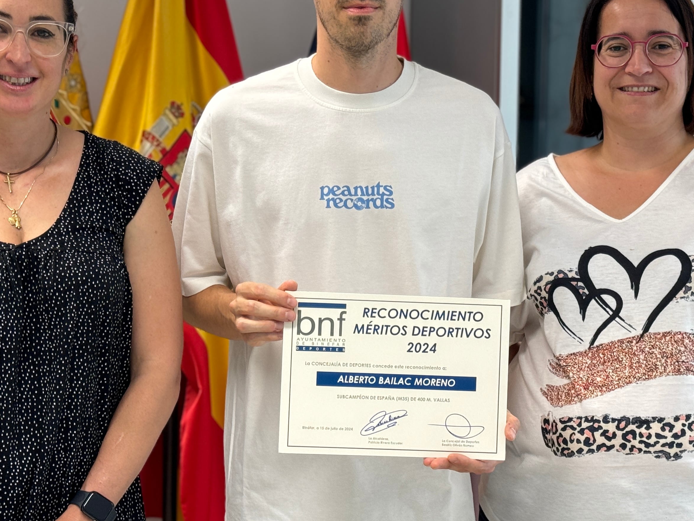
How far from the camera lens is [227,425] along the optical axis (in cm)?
172

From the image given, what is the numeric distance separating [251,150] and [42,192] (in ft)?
1.04

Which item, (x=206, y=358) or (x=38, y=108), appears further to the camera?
(x=206, y=358)

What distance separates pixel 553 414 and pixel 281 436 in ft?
1.42

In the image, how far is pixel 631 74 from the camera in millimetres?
1669

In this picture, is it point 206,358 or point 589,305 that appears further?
point 206,358

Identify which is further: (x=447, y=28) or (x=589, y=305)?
(x=447, y=28)

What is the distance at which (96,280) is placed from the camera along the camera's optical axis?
1.52m

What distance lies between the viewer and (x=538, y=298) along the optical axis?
5.55 feet

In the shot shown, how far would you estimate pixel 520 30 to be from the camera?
2.59 meters

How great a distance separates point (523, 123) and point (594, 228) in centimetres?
106

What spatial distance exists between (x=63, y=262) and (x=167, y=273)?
16 cm

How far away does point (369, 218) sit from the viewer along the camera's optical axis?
159 centimetres

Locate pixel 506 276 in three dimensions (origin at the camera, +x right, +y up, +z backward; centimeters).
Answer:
(25, -2, -168)

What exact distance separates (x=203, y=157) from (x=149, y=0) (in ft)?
3.07

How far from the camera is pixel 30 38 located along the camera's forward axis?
1517 millimetres

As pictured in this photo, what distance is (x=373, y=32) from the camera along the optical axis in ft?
5.18

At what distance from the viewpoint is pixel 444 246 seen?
1620 millimetres

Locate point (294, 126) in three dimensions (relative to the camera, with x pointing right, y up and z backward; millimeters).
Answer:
(-81, 206, -1627)

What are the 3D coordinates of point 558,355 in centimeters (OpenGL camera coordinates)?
(33, -15, -165)

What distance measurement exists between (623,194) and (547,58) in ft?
3.46
